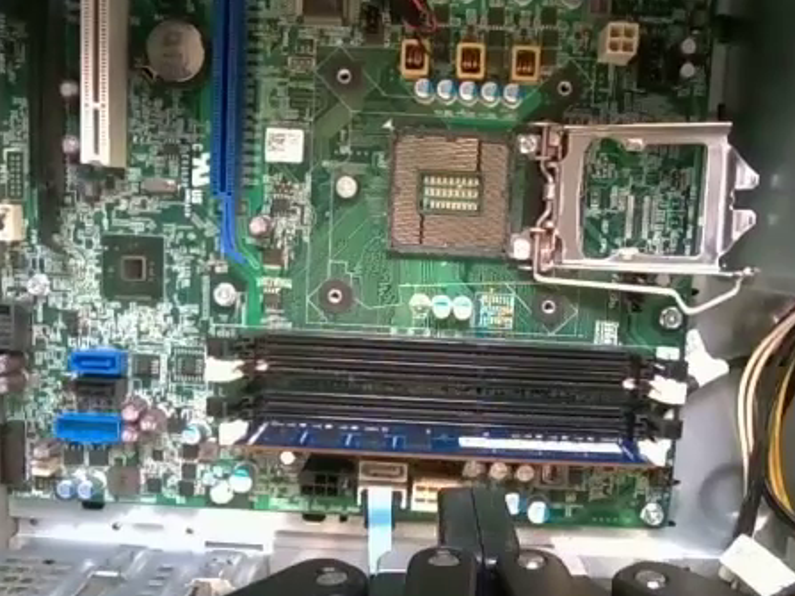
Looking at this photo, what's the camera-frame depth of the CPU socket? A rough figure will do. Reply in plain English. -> It's about 241 millimetres away.
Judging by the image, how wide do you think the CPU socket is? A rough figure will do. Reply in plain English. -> It measures about 40 millimetres.
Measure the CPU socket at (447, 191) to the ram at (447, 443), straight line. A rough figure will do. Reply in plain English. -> Estimated: 85 millimetres.
